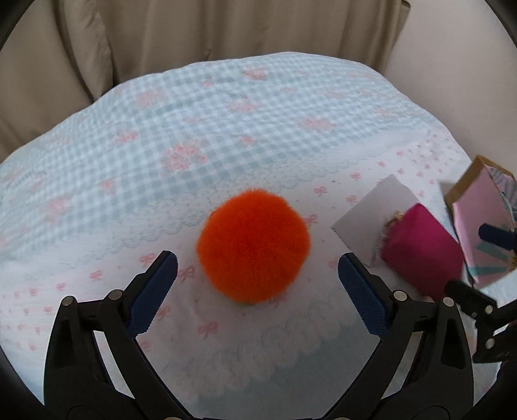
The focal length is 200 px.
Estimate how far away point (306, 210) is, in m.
0.201
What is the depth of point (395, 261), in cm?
15.5
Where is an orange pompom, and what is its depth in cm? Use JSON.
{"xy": [254, 244], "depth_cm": 11.9}
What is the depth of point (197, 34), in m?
0.392
